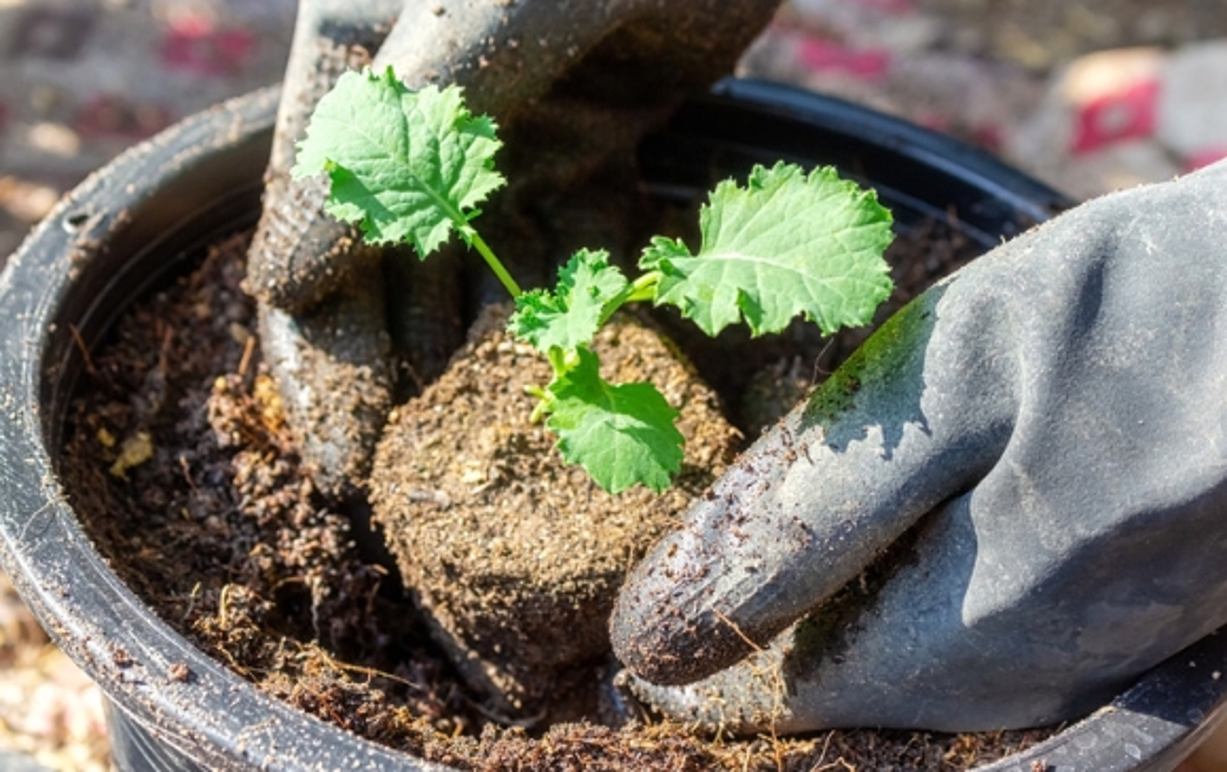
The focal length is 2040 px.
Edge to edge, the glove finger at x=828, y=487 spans 3.0 centimetres.
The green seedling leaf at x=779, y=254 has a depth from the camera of 38.5 centimetres.
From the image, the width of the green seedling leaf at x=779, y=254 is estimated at 2.9 centimetres.
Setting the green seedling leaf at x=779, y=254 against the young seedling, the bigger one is the young seedling.
